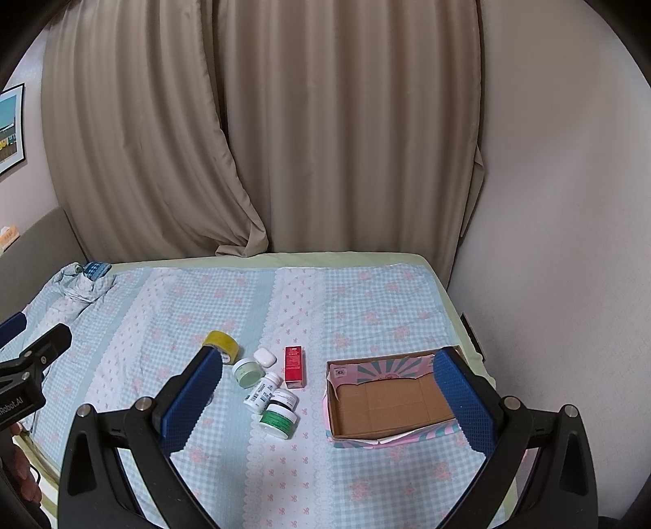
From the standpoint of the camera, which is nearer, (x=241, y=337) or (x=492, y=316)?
(x=241, y=337)

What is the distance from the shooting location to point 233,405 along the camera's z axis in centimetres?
51.3

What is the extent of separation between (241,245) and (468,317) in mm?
1014

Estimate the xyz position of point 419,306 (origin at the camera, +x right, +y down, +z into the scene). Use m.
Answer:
(0.300, 0.093, 0.745)

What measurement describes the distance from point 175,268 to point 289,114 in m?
0.78

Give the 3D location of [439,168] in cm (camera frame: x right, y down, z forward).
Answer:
(45.5, -43.3, 84.5)

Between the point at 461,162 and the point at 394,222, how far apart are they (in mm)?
403

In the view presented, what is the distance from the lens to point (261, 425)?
452mm

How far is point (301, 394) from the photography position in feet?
1.79

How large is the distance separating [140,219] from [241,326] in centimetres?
76.0

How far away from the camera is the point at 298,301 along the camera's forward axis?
2.571 feet

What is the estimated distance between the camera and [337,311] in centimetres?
74.8

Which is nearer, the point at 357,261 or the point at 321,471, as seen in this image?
the point at 321,471

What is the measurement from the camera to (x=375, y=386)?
547mm

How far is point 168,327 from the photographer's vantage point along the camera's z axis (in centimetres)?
69.1

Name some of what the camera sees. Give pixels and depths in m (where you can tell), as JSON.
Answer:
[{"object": "open cardboard box", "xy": [393, 401], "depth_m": 0.512}, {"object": "wall", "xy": [570, 204]}]

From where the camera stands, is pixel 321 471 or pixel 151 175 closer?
pixel 321 471

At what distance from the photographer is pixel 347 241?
41.88 inches
